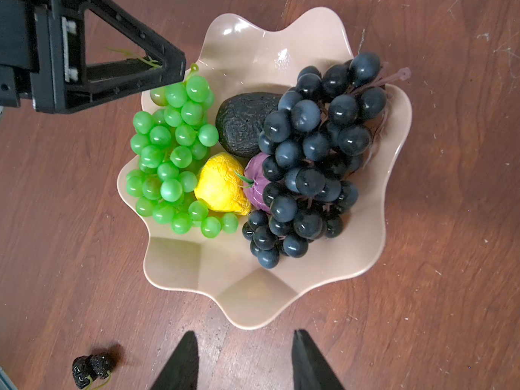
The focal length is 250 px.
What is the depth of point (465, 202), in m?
0.205
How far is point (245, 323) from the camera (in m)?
0.185
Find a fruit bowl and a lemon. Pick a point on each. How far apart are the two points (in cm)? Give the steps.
Fruit bowl: at (250, 58), depth ≈ 25.2 cm
Lemon: at (218, 189), depth ≈ 23.2 cm
Gap across the image ≈ 12.5 cm
Depth gap = 25.2 - 23.2 = 2.0 cm
Straight-line distance = √(gap across the image² + depth gap²) = √(12.5² + 2.0²) = 12.7 cm
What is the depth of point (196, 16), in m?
0.351
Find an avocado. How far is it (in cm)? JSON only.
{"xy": [243, 112], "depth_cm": 22.3}
